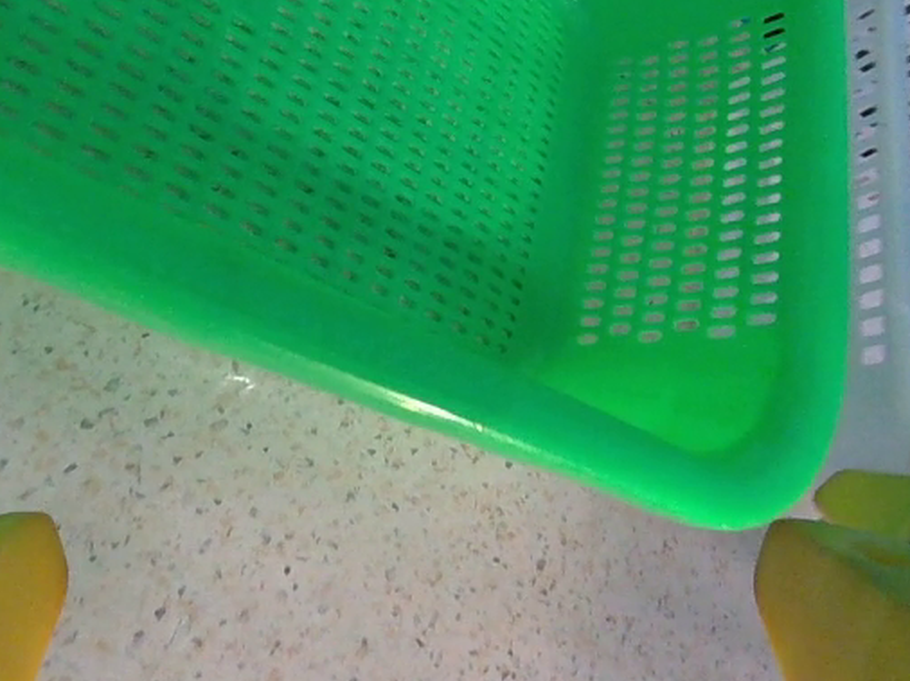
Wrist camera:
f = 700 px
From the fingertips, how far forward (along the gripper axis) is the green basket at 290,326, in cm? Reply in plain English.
The remaining forward travel before the fingers are even with the green basket at 290,326 is 2.8 cm.
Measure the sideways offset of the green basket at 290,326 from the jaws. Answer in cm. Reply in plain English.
Taken left-right from the claw, the green basket at 290,326 is located 1.8 cm to the left.
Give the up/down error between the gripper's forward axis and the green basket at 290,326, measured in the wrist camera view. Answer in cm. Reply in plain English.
In the gripper frame, the vertical correction needed to align with the green basket at 290,326 is 1.9 cm up.
